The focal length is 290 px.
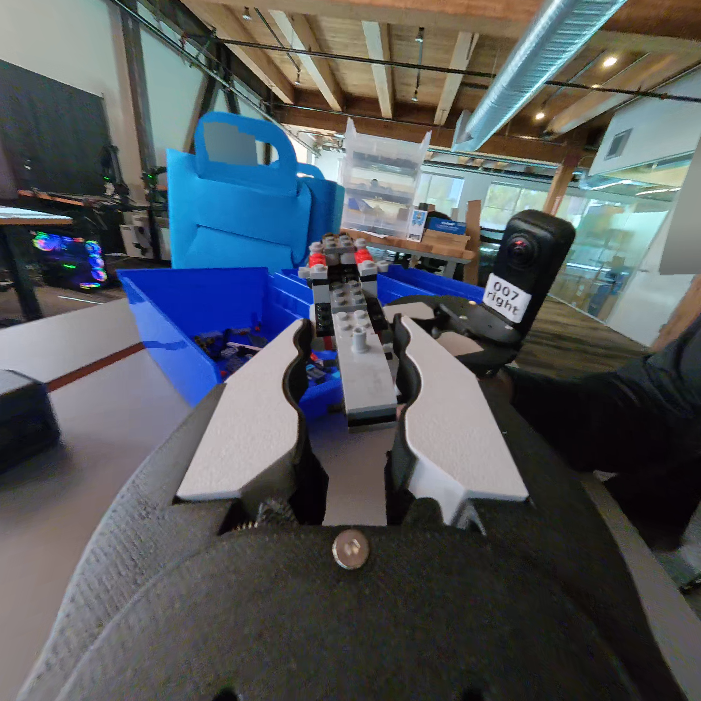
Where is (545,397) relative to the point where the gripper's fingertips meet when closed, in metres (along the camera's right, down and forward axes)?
(0.201, 0.064, 0.151)

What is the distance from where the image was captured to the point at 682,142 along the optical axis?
12.620 feet

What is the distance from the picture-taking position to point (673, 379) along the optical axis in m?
0.309

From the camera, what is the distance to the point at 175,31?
4200 mm

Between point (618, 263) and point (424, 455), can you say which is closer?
point (424, 455)

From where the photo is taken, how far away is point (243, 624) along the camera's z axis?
1.67 inches

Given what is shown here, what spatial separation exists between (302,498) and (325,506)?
2.2cm

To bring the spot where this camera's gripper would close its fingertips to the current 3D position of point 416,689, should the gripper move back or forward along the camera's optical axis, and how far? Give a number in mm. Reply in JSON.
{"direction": "back", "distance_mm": 115}

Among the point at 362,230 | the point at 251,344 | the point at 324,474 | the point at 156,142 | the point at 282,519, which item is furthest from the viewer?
the point at 156,142

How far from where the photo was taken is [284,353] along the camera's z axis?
0.349 ft

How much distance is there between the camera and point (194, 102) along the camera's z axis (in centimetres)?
485.8

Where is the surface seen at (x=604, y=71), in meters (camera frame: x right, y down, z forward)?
(3.480, -3.836, 4.036)

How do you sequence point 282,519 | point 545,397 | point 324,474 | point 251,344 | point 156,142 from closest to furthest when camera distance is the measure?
point 282,519, point 324,474, point 545,397, point 251,344, point 156,142

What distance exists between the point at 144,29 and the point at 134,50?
49.7 cm

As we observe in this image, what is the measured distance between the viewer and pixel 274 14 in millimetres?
3786

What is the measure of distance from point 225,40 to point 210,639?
6.433 meters

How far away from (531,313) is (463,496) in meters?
0.225

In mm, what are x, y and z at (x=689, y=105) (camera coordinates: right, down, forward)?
(4420, -3193, 3831)

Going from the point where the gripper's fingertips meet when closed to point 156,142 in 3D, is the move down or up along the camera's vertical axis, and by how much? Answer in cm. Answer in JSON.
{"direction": "up", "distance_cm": 302.3}

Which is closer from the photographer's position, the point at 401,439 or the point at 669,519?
the point at 401,439

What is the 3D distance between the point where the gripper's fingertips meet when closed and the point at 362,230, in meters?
1.646

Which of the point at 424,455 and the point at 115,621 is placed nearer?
the point at 115,621

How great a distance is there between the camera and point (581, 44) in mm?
2338

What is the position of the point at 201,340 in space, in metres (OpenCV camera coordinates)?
(-0.211, -0.014, 0.416)

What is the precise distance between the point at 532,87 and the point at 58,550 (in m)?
4.640

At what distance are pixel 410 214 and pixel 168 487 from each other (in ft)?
5.800

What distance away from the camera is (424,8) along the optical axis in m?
2.702
